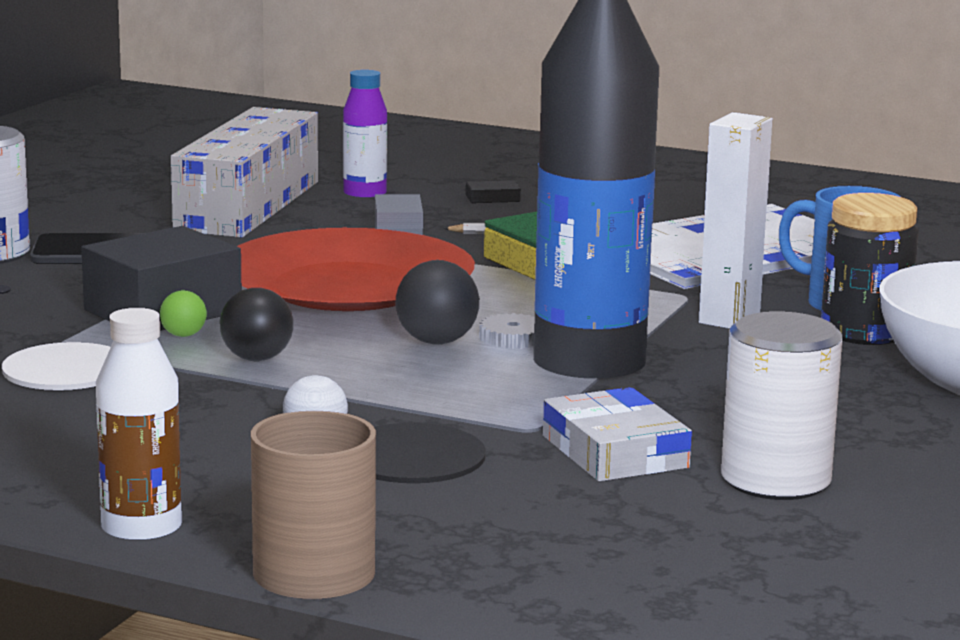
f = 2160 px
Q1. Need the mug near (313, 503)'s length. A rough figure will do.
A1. 0.1 meters

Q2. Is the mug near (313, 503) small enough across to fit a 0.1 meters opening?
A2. Yes

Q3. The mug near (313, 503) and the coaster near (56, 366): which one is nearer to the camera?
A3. The mug

